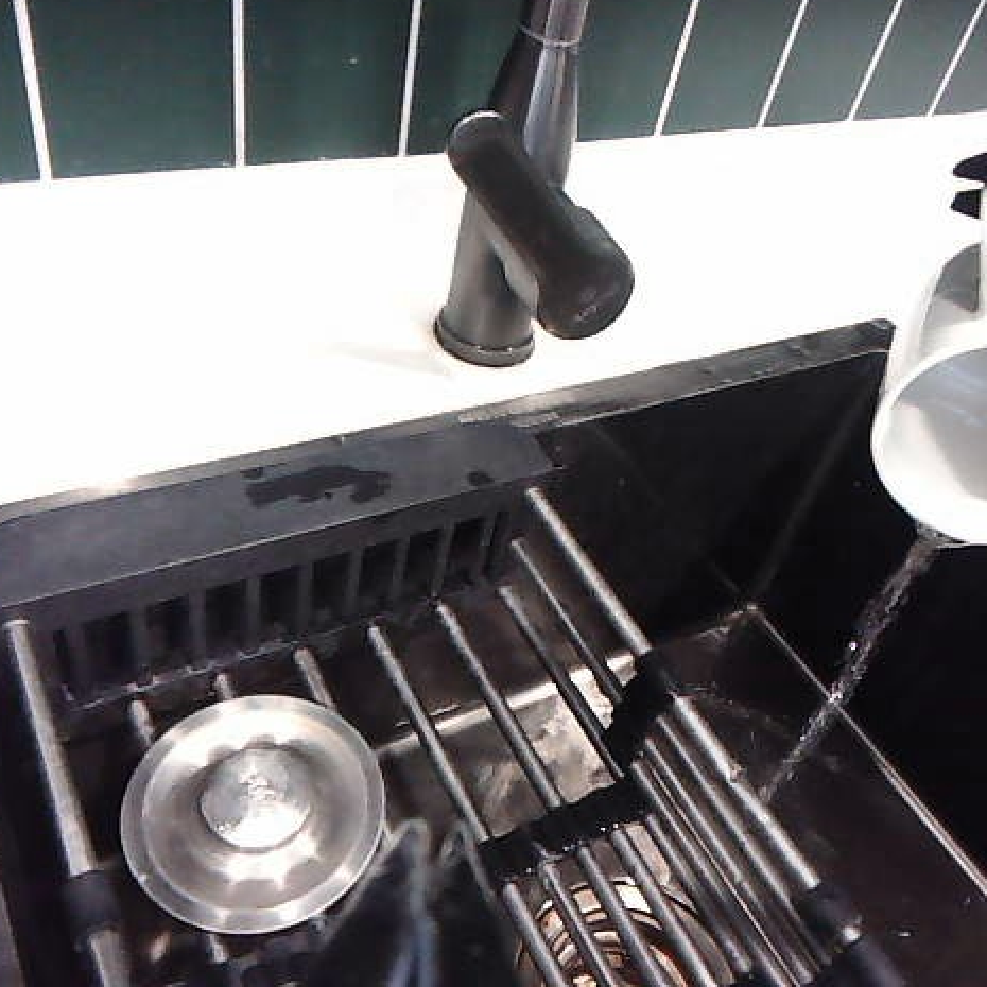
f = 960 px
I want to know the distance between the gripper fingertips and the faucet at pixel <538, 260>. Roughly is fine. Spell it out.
twenty-eight centimetres
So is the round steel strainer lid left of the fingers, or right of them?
left
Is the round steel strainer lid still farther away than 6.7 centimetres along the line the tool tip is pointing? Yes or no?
yes
